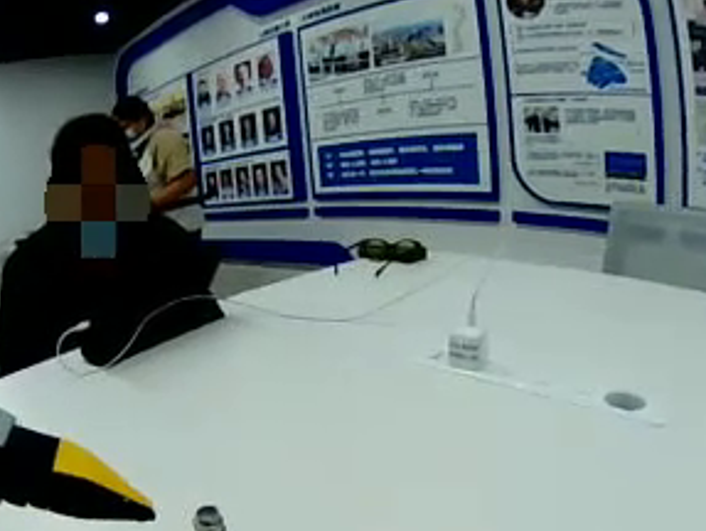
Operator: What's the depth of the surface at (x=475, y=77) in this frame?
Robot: Close to 2.28 metres.
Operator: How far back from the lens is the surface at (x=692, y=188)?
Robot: Its depth is about 1.73 metres.
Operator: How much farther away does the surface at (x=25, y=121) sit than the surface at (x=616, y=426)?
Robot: Around 3.49 metres, I think.
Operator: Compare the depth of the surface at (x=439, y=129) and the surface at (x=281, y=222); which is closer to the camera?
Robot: That's the surface at (x=439, y=129).
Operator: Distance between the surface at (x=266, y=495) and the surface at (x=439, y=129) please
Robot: Just about 2.36 metres.
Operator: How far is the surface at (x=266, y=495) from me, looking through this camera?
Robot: Depth: 0.32 metres.
